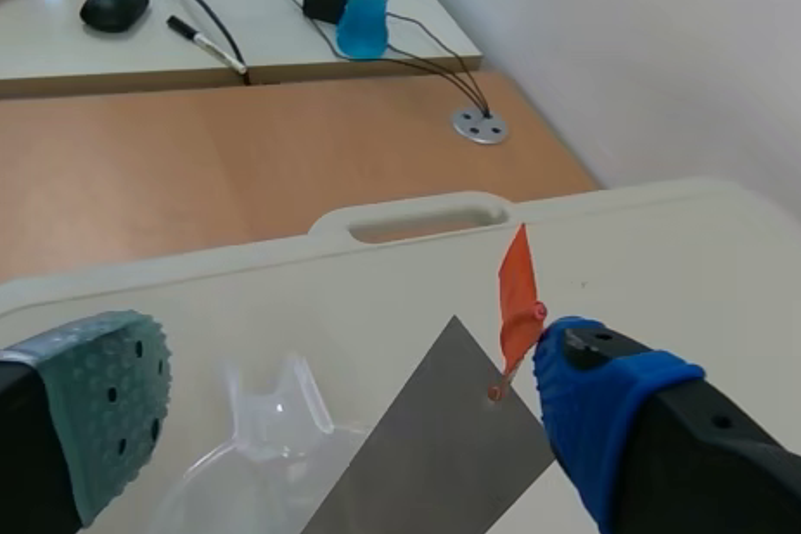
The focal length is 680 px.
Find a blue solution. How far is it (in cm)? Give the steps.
Position in the image: (360, 33)
Edge pixels: (339, 20), (386, 20)
Span in the image = 386 - 339 = 47 px
Actual span ≈ 6.1 cm
Distance = focal length · actual span / span in the image = 680 · 6.1 / 47 = 88.3 cm
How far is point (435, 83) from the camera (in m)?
0.910
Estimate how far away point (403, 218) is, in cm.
42.3
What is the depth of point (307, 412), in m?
0.312
